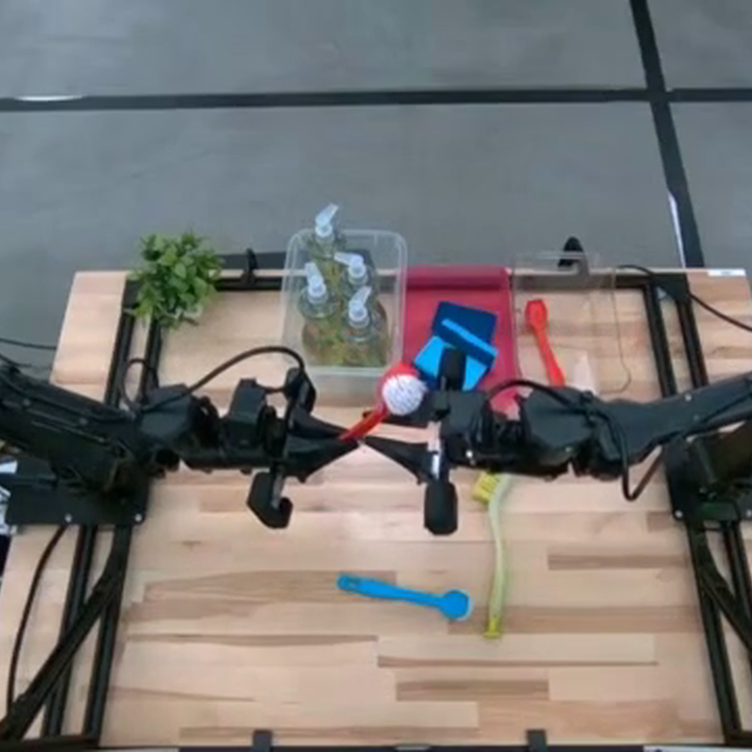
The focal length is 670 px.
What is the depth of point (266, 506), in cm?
67.2
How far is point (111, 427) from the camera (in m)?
0.751
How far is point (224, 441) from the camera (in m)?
0.736
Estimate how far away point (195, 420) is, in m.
0.703
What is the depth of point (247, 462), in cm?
74.0
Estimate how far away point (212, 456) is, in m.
0.747
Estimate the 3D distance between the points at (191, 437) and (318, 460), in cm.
13.8
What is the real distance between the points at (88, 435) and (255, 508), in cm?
22.6
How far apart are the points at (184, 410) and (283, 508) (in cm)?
15.0
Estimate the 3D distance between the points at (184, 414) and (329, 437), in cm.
15.5
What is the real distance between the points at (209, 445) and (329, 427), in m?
0.137
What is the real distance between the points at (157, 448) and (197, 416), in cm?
7.2
